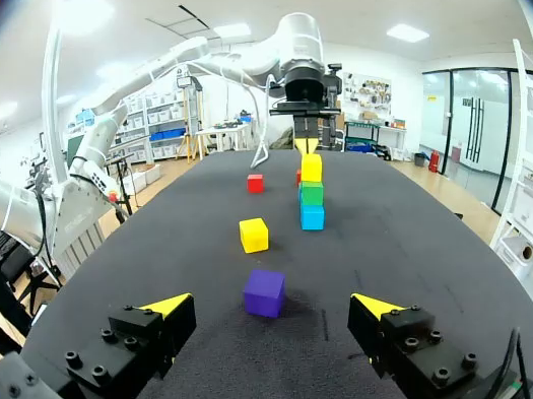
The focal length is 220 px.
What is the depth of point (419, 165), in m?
3.987
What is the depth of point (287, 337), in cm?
16.1
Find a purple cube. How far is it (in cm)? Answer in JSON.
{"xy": [265, 285], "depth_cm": 17.5}
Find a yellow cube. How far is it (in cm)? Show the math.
Position in the image: (254, 231)
Edge pixels: (251, 220), (257, 251)
Size in pixels = √((257 − 251)² + (251 − 220)²) = 32 px
True size ≈ 3.9 cm
Distance = focal length × true size ÷ size in pixels = 220 × 3.9 ÷ 32 = 26.8 cm
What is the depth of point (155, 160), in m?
4.304
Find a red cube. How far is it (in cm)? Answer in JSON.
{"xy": [256, 179], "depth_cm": 42.6}
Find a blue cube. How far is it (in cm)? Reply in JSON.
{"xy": [312, 214], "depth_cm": 29.9}
